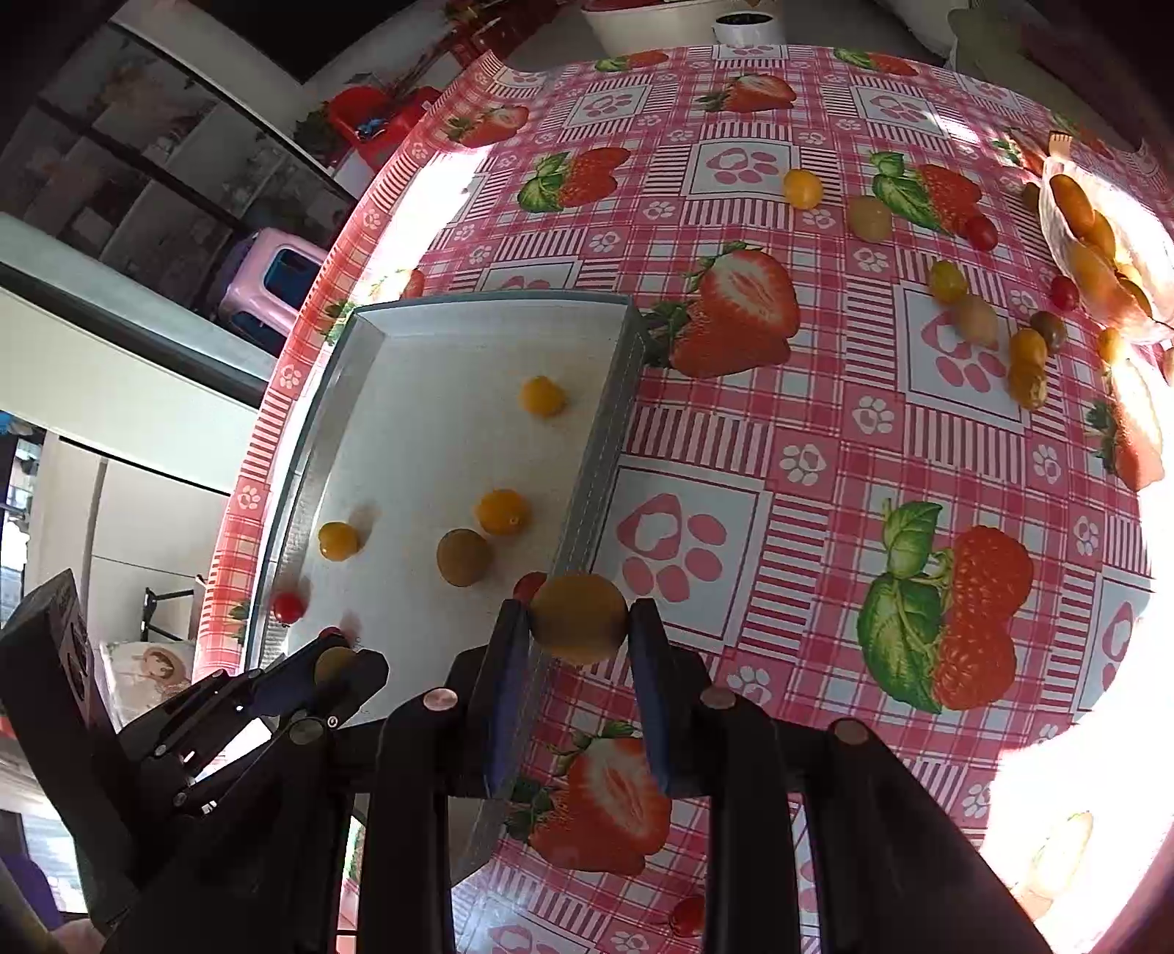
the orange fruit at (x=503, y=511) grasp width: 25 millimetres.
the orange fruit at (x=503, y=511) to the brownish-yellow round fruit at (x=577, y=614) dist: 91 millimetres.
distance camera to the brownish-yellow round fruit at (x=577, y=614): 116 millimetres.
the orange fruit at (x=503, y=511) depth from viewpoint: 198 millimetres.
